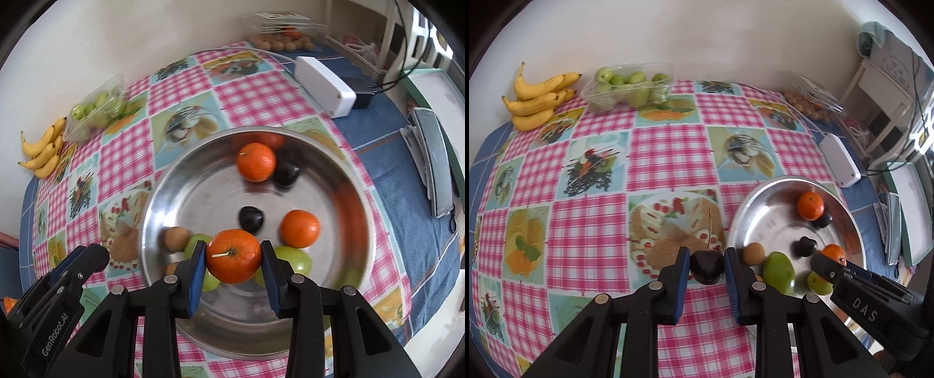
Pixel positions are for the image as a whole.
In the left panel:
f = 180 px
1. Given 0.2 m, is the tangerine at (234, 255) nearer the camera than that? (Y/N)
Y.
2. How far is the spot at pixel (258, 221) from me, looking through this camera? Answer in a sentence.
The picture puts the spot at pixel (258, 221) at a depth of 0.160 m.
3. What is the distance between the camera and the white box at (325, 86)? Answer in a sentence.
The distance between the lens and the white box at (325, 86) is 0.182 m.
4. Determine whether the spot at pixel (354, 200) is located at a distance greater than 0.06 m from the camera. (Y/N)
Y.
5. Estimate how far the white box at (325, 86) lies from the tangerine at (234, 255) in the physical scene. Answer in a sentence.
A straight line from the tangerine at (234, 255) to the white box at (325, 86) would be 0.242 m long.
